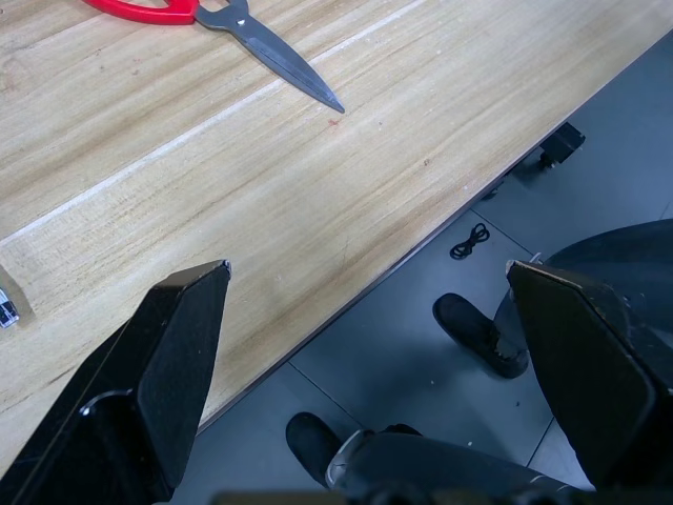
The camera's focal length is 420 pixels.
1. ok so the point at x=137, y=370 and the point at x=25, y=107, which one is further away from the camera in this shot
The point at x=25, y=107
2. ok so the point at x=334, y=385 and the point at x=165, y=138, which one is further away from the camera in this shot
The point at x=334, y=385
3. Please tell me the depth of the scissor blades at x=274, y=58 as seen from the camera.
Approx. 0.223 m
